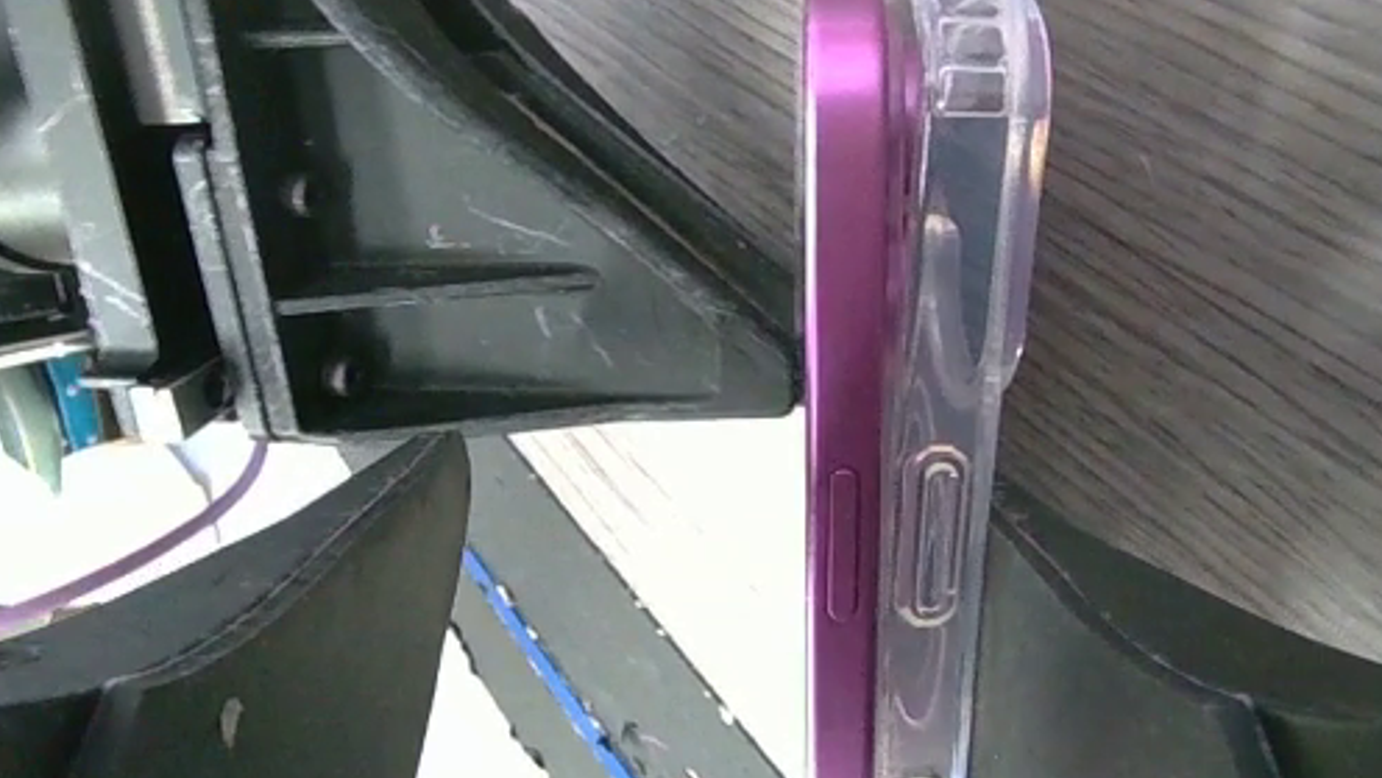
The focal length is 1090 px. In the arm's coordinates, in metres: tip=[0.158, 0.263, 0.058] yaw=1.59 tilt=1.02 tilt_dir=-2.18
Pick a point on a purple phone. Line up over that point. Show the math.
Purple phone: at (851, 160)
Going straight down, the gripper lands at: (917, 393)
Error right in the image ≈ 0.036 m (as if seen from straight overhead; perspective puts the point's pixel left of the landing spot)
Error up in the image ≈ 0.049 m
Image right, in the arm's axes = (cos(yaw), sin(yaw)) = (cos(1.59), sin(1.59)) = (-0.019, 1.000)
Image up, in the arm's axes = (-sin(yaw), cos(yaw)) = (-1.000, -0.019)
Move = error right · image right + error up · image up = 0.036 · (-0.019, 1.000) + 0.049 · (-1.000, -0.019) = (-0.050, 0.035) m
Target = tip + move = (0.158, 0.263) + (-0.050, 0.035) = (0.108, 0.298) m
Length of the move = √((-0.050)² + 0.035²) = 0.061 m
Lined up before the move (within 0.02 m)? 0.061 ≥ 0.02, so no
